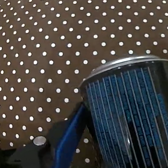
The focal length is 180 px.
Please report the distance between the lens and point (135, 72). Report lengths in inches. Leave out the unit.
3.5
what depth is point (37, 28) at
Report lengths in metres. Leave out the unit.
0.169
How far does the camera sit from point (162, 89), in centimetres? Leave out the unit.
8.6
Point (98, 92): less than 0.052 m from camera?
no
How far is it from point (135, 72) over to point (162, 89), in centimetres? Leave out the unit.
1.7
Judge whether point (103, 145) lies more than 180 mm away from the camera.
no
